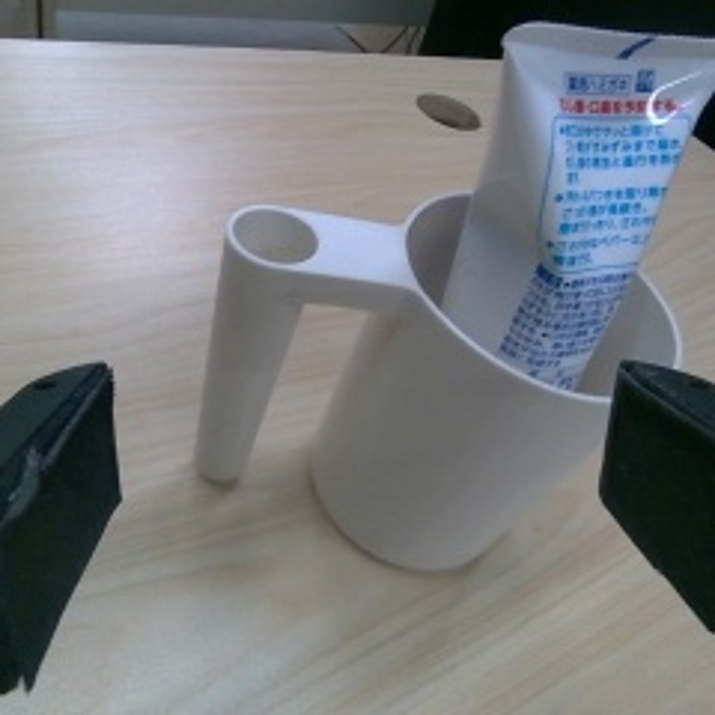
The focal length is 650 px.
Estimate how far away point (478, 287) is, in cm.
16.4
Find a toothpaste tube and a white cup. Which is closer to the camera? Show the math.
Toothpaste tube: at (606, 90), depth ≈ 13.6 cm
White cup: at (454, 439), depth ≈ 15.8 cm
Depths: 13.6 < 15.8
Answer: toothpaste tube
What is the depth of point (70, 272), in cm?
26.0
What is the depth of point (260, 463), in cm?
22.3
